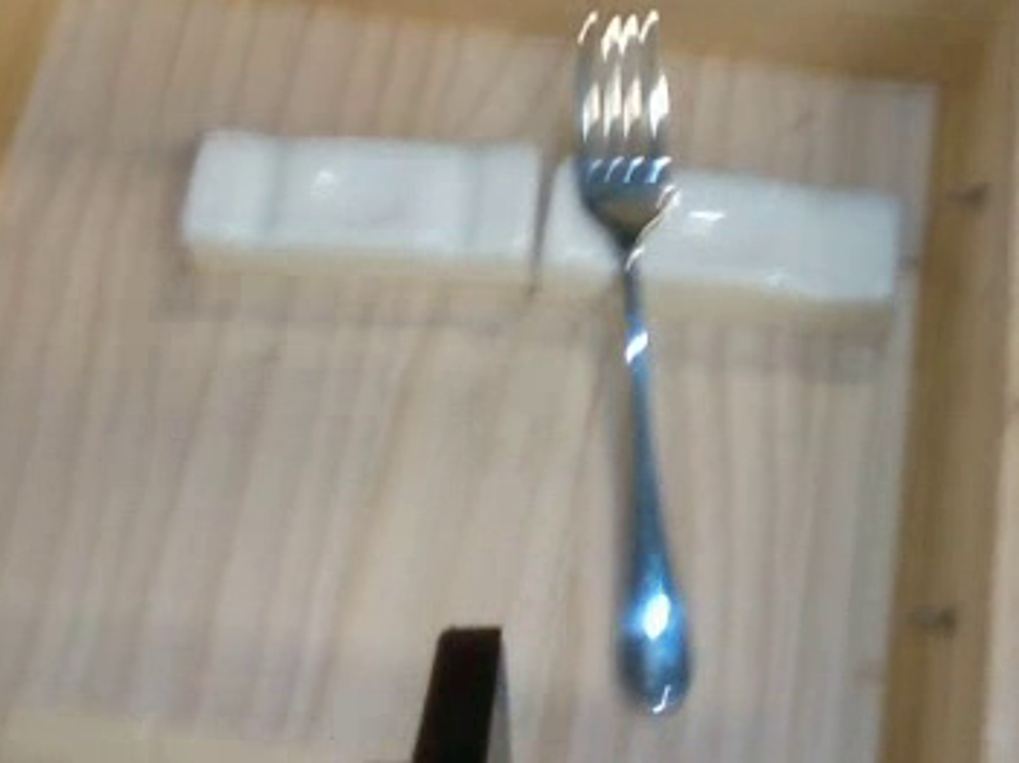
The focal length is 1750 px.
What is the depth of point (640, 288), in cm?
51.2
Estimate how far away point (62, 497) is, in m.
0.505
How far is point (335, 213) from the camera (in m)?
0.518
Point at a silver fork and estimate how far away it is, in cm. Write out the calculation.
Location: (628, 187)
Edges: (617, 15), (644, 704)
Size in pixels = √((644 - 617)² + (704 - 15)²) = 690 px
Real size ≈ 20.5 cm
Depth = focal length × real size / size in pixels = 1750 × 20.5 / 690 = 52.0 cm
